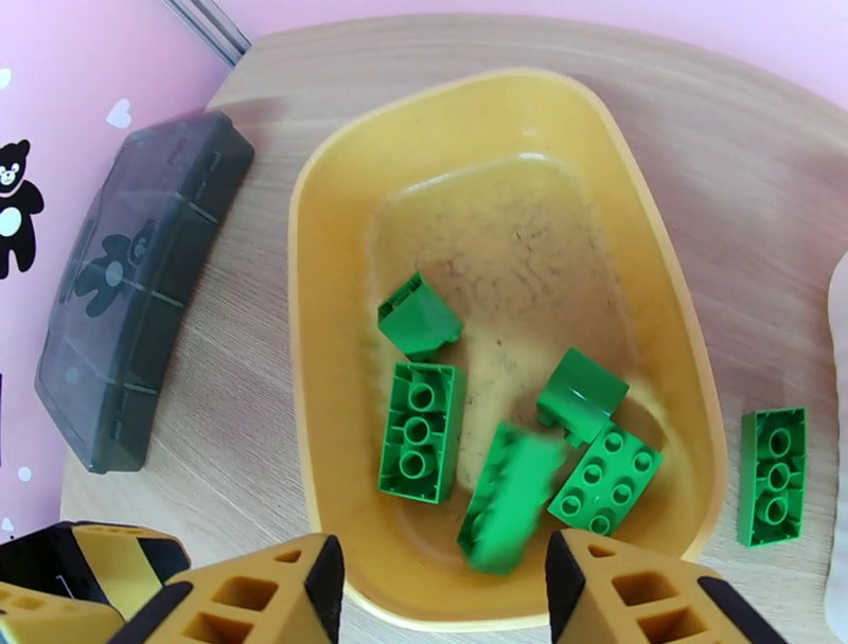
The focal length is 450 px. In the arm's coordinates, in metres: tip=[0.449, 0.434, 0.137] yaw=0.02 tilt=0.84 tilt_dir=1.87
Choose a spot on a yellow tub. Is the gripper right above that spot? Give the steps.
Yellow tub: at (306, 351)
Where the gripper would land: (509, 517)
Error right in the picture ≈ -0.083 m
Error up in the picture ≈ 0.072 m
Picture right, in the arm's axes = (cos(yaw), sin(yaw)) = (cos(0.02), sin(0.02)) = (1.000, 0.020)
Picture up, in the arm's axes = (-sin(yaw), cos(yaw)) = (-0.020, 1.000)
Move = error right × picture right + error up × picture up = -0.083 × (1.000, 0.020) + 0.072 × (-0.020, 1.000) = (-0.084, 0.070) m
New position = tip + move = (0.449, 0.434) + (-0.084, 0.070) = (0.365, 0.504) m
Length of the move = √((-0.084)² + 0.070²) = 0.109 m
Lined up (within 0.02 m)? 0.109 ≥ 0.02, so no
